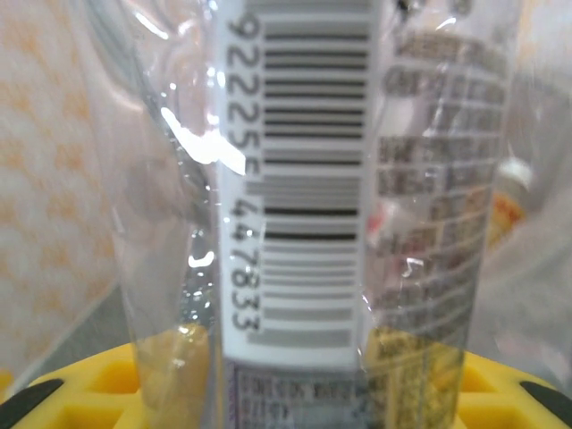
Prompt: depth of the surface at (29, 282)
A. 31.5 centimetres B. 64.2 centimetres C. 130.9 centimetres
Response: B.

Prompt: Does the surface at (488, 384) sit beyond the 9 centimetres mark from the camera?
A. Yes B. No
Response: B.

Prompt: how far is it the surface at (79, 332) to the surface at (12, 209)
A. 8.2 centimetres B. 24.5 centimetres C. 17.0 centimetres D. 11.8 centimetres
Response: B.

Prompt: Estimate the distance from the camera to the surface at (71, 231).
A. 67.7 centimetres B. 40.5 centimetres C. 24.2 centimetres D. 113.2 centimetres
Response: A.

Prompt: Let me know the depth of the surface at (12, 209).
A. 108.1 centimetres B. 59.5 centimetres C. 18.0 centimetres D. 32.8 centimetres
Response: B.

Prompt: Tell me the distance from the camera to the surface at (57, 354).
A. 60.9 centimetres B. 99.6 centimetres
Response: A.

